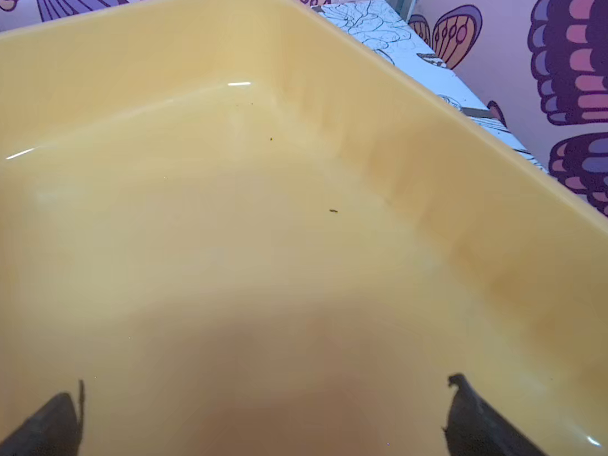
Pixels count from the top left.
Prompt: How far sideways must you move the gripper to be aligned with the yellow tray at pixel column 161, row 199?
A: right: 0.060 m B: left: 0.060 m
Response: B

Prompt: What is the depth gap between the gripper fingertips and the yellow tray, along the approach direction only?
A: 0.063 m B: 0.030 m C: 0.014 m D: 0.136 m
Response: D

